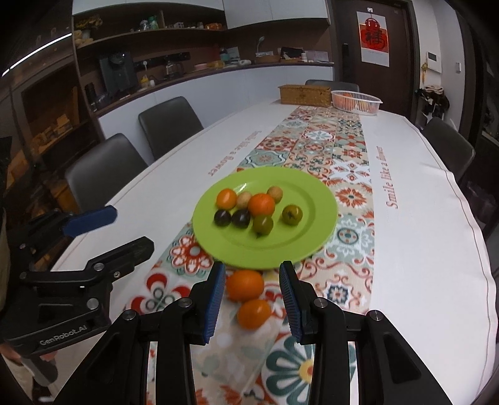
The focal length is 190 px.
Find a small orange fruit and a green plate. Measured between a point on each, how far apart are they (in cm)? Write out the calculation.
Small orange fruit: at (262, 204), depth: about 26.8 cm
Green plate: at (238, 248), depth: about 24.3 cm
Difference across the image: about 6.5 cm
Depth difference = 26.8 - 24.3 = 2.5 cm
Total distance = sqrt(difference across the image^2 + depth difference^2) = sqrt(6.5^2 + 2.5^2) = 7.0 cm
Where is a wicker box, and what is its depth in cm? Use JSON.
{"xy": [298, 94], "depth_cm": 79.4}
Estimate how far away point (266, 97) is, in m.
1.717
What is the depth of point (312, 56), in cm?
137.5
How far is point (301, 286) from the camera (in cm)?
8.8
